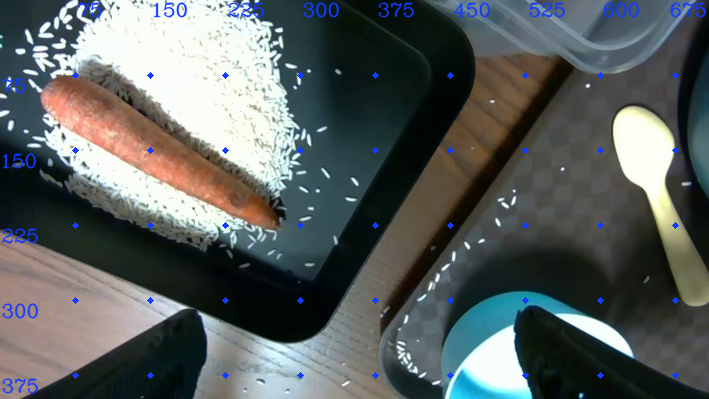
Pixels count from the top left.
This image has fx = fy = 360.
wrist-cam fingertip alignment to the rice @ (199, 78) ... 3.3 inches left, 1.8 inches up.
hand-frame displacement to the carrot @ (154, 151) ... 4.0 inches left, 0.6 inches up, 4.0 inches forward.
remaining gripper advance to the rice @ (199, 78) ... 5.1 inches.
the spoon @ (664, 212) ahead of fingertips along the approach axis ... 5.5 inches.
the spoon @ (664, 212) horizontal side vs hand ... Right.
